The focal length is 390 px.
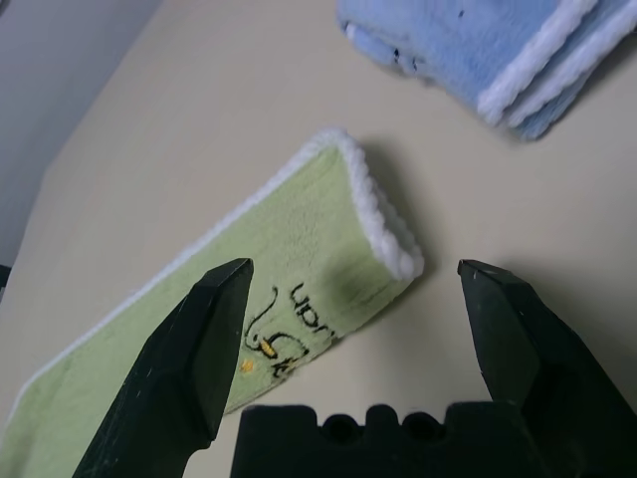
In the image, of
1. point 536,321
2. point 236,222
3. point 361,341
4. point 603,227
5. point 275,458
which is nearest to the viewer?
point 275,458

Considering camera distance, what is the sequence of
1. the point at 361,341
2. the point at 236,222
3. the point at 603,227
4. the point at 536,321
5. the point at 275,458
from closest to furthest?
the point at 275,458, the point at 536,321, the point at 603,227, the point at 361,341, the point at 236,222

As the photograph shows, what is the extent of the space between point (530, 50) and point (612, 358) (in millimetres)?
99

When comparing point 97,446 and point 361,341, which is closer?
point 97,446

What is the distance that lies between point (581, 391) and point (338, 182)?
0.13 metres

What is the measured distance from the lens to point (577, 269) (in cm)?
12.7

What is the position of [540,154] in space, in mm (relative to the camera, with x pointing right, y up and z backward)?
(87, 33, -148)

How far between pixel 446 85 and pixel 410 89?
0.06m

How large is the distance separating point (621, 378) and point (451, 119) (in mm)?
123

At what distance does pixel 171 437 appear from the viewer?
0.255 feet

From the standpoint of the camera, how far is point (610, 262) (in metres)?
0.12

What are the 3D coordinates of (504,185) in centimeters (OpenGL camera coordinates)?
(7.5, 2.2, -15.4)

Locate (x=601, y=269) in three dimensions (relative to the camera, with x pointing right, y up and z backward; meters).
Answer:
(0.091, -0.009, -0.123)

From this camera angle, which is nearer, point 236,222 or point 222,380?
point 222,380

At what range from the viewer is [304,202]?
204 mm

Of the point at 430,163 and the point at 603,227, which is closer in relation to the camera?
the point at 603,227

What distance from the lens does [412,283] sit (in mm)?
167

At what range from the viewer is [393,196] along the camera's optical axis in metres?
0.19

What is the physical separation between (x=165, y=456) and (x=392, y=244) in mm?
96

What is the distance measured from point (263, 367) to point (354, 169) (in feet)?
0.34

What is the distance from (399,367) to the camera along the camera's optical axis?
159 millimetres

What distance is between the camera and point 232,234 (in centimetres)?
24.5

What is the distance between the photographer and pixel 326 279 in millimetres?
160
